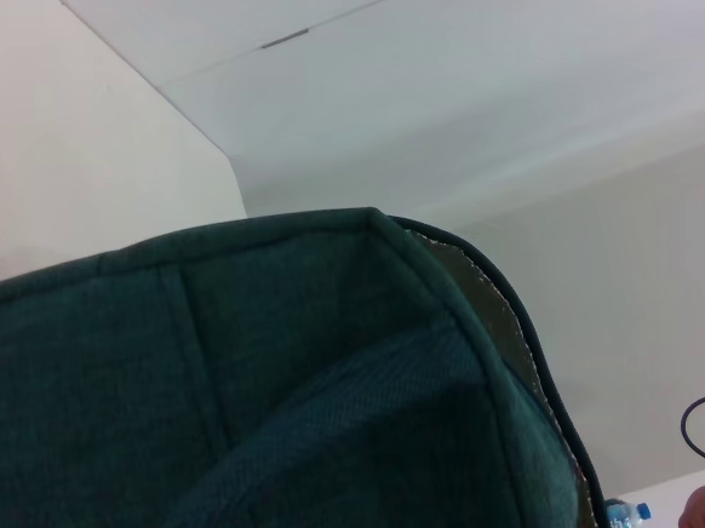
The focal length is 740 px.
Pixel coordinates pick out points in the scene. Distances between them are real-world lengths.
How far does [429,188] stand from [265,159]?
1.220 feet

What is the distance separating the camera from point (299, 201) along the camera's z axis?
1093 millimetres

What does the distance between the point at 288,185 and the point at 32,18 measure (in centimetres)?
56.3

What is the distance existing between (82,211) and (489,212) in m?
1.134

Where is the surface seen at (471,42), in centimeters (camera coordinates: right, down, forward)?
(11.6, -21.6, 72.6)

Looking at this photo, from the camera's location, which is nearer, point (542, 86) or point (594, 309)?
point (542, 86)

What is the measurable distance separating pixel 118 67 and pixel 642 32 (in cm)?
54.6

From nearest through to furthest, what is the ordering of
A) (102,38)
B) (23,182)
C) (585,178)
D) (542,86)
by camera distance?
(23,182)
(102,38)
(542,86)
(585,178)

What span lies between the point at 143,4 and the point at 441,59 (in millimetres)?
319

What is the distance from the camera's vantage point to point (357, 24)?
2.103 ft

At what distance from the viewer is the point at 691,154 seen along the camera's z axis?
145.6cm

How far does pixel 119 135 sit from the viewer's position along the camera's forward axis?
1.794ft

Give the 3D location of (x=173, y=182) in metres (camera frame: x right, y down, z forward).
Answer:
(-0.155, -0.071, 0.640)

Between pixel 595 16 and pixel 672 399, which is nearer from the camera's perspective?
pixel 595 16

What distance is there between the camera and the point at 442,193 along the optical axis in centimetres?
124.6

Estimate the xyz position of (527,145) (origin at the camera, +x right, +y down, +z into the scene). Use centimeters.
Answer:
(25.9, -17.5, 110.1)

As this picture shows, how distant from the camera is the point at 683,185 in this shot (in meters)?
1.461

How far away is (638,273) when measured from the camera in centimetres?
147.4

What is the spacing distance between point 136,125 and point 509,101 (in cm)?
48.5

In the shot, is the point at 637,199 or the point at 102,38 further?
the point at 637,199

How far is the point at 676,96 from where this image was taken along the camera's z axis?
104.6cm

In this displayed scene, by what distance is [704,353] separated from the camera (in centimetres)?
144.6

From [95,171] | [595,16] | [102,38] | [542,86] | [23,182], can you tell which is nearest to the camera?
[23,182]
